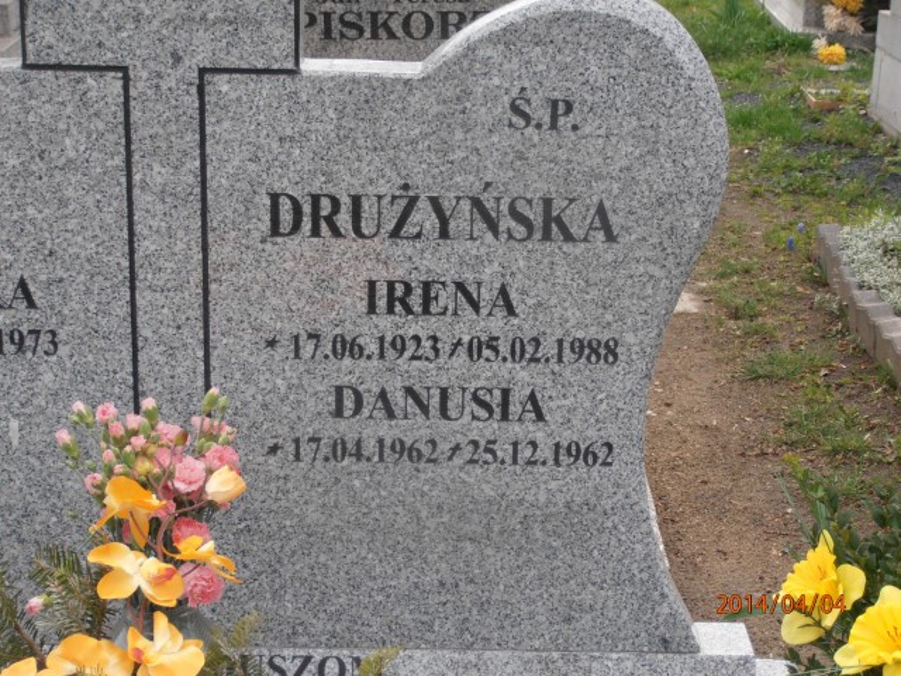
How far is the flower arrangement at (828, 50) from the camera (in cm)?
850.0
